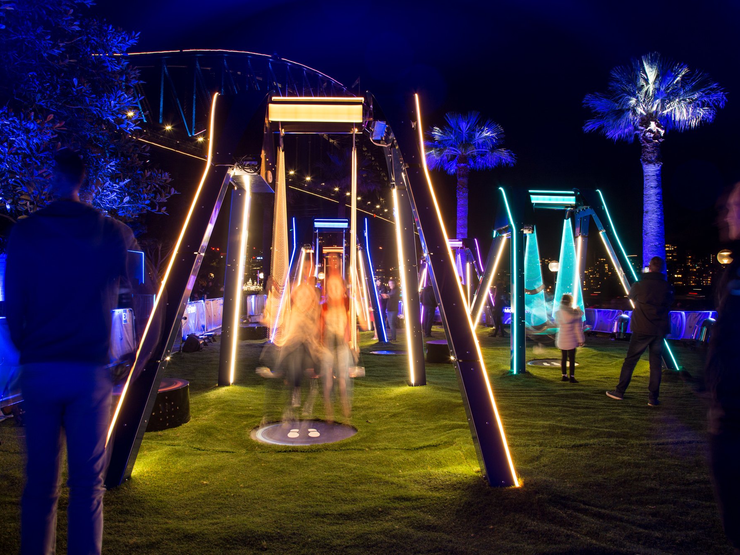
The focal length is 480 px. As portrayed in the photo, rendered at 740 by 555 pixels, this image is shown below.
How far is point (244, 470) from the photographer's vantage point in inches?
167

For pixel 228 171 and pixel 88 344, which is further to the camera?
pixel 228 171

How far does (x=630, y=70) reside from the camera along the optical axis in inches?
775

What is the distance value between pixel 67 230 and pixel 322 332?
471 centimetres

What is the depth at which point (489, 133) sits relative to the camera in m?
26.8

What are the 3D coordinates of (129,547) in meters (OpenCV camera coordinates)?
(-1.46, 1.64, 2.93)

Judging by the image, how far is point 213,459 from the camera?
4522 mm

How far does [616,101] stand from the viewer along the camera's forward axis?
20.3 metres

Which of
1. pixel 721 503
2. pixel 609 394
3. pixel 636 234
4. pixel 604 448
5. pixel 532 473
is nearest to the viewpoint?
pixel 721 503

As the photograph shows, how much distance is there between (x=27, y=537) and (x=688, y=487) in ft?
14.8

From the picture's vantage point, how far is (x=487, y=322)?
24.0 metres

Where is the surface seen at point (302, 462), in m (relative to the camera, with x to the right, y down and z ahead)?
(-0.63, 1.72, 4.50)

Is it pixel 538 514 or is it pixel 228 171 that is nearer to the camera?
pixel 538 514

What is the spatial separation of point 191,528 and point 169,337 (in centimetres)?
156

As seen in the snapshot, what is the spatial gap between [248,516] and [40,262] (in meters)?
2.20

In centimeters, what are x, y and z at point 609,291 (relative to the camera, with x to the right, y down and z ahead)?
(2214, 130, 4484)

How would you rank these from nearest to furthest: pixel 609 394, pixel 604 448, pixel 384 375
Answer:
pixel 604 448 → pixel 609 394 → pixel 384 375

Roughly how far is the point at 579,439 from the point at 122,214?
10.4 metres

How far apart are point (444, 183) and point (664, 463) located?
38.3m

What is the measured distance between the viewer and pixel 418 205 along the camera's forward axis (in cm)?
453

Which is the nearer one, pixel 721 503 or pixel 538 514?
pixel 721 503

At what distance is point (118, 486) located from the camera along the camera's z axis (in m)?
3.76

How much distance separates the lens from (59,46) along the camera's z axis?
8853 millimetres
